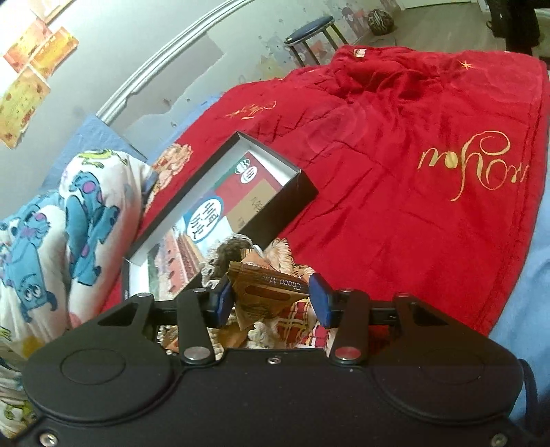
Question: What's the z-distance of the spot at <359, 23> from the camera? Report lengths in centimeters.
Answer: 159.4 centimeters

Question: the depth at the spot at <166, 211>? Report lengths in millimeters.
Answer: 422 millimeters

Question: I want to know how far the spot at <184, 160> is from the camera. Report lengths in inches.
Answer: 24.6 inches

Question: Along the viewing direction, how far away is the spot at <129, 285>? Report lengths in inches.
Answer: 15.0 inches

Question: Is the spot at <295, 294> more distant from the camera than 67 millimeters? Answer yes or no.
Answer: yes

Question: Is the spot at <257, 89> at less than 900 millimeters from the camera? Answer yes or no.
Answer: yes

